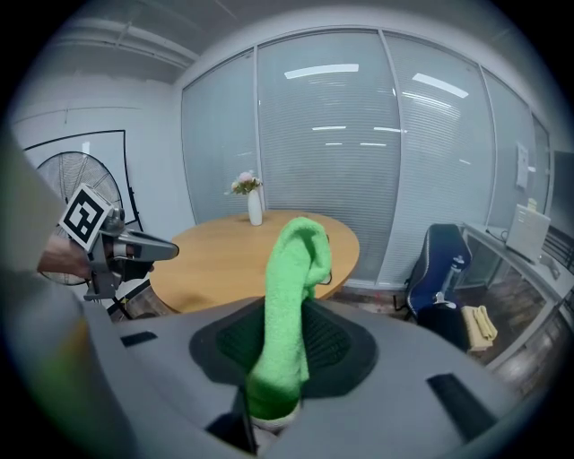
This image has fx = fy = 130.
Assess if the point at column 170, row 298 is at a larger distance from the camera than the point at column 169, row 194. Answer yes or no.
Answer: No
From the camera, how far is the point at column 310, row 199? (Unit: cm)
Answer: I'd say 106.0 cm.
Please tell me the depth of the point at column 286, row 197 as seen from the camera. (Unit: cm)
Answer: It's 111.9 cm away.
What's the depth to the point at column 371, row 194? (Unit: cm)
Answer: Maybe 89.8 cm.
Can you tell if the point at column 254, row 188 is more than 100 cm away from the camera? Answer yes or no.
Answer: No
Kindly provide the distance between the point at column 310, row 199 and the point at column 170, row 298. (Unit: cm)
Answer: I get 102.5 cm.
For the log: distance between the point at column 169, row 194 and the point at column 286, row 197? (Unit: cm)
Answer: I'd say 142.7 cm.
